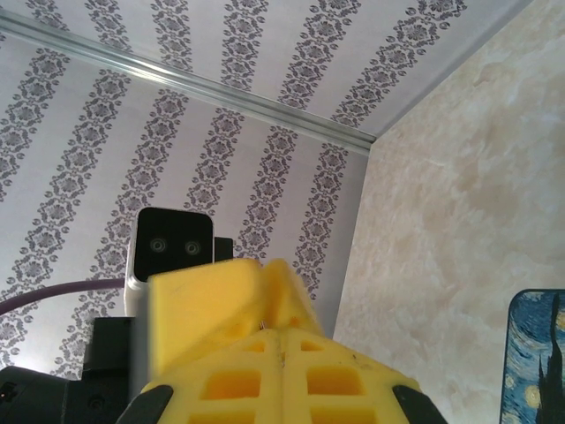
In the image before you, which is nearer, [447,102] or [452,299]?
[452,299]

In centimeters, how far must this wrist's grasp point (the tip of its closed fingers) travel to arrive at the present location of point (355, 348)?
54.6

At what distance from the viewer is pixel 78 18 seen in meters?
0.70

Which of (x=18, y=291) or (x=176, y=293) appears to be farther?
(x=18, y=291)

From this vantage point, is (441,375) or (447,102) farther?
(447,102)

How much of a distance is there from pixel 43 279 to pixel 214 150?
43.2cm

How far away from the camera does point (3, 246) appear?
2.207 feet

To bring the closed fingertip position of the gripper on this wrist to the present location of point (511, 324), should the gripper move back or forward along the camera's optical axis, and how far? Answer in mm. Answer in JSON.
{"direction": "forward", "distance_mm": 125}

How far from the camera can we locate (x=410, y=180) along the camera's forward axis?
571 millimetres

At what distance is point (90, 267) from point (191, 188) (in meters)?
0.26

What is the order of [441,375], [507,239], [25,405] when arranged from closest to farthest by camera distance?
[25,405] → [507,239] → [441,375]

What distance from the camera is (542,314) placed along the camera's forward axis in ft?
0.65

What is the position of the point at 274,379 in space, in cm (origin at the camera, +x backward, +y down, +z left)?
(-6.6, 3.1, 0.1)

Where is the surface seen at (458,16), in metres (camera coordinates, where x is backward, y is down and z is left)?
(-0.489, -0.284, -0.251)

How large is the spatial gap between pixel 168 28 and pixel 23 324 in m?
0.63

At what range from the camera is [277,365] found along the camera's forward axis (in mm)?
71

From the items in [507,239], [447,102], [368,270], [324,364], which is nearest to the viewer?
[324,364]

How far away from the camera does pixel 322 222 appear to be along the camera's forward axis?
31.93 inches

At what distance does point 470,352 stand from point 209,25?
64.8 cm

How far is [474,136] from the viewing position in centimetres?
43.5

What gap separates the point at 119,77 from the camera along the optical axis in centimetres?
77.9

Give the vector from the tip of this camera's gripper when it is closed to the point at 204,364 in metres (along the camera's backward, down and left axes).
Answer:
(0.021, -0.004, 0.017)

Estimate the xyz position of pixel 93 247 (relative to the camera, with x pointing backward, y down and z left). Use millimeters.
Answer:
(-703, 65, 386)

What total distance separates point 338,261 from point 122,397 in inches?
26.72

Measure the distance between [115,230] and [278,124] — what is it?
0.43 meters

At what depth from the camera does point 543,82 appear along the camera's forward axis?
0.35m

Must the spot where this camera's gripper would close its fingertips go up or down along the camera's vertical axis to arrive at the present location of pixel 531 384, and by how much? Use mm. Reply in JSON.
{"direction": "down", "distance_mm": 60}
